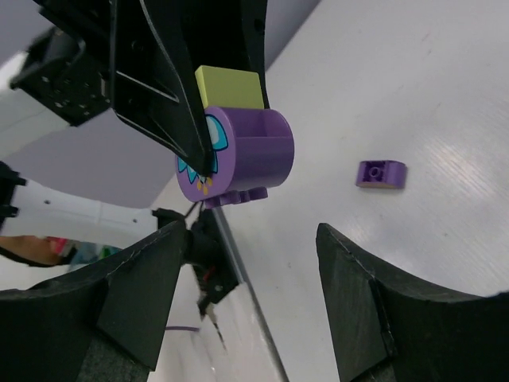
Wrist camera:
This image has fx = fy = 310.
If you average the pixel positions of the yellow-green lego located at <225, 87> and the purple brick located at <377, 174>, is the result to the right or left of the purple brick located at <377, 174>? left
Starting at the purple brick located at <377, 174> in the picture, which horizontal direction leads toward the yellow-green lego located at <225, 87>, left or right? left
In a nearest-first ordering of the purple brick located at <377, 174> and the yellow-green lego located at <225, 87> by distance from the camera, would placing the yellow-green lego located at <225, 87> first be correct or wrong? correct
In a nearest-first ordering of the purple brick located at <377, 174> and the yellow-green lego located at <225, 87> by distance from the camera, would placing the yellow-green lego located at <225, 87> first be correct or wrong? correct
